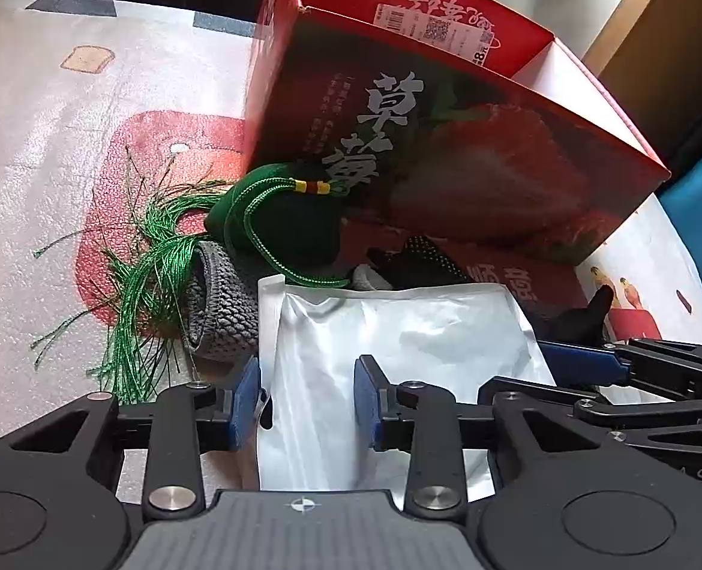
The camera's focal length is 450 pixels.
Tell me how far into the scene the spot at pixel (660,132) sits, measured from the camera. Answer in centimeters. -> It's about 70.7 cm away.
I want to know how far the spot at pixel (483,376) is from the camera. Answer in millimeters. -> Looks like 193 mm.
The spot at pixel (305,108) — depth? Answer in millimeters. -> About 219 mm.
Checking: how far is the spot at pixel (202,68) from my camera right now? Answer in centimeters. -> Approximately 33.7 cm.
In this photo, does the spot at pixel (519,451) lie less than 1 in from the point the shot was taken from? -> No
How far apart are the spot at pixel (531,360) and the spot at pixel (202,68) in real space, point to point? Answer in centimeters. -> About 33.5 cm.
